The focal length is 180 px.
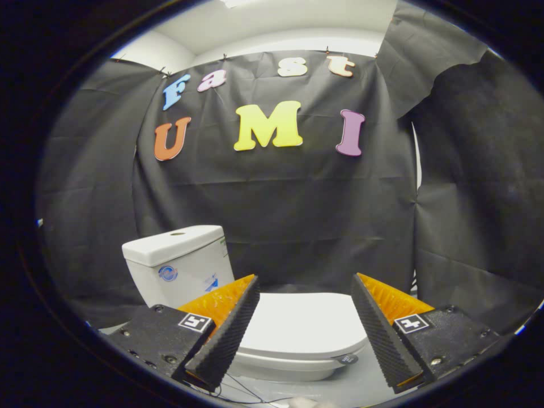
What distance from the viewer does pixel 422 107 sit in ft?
1.672

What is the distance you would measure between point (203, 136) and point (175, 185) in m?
0.420

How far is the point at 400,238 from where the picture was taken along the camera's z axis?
0.820 metres

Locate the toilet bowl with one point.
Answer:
(282,368)

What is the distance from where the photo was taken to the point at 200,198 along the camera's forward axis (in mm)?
1126

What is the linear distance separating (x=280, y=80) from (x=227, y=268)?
4.031ft

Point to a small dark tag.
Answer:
[347,358]

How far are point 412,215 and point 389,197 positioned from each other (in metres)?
0.177

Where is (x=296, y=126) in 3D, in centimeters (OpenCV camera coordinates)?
(12.2, -51.4, 95.6)

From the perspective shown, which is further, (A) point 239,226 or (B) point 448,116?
(A) point 239,226

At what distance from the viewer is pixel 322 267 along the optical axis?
3.521 feet

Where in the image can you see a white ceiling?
(282, 25)

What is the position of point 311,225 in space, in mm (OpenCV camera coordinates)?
(232, 147, 1047)

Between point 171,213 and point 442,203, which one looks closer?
point 442,203

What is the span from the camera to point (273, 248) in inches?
43.31

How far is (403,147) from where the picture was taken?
2.385 feet

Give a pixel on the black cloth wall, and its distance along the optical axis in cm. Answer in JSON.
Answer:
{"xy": [310, 226], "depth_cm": 104.9}

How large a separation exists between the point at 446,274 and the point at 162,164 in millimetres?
1810

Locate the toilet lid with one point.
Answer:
[299, 323]

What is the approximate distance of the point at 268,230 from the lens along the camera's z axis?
3.572ft

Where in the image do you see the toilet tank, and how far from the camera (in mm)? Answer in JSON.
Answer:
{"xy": [180, 263], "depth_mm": 406}

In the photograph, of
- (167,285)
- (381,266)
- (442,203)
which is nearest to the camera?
(167,285)

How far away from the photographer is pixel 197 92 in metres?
1.015
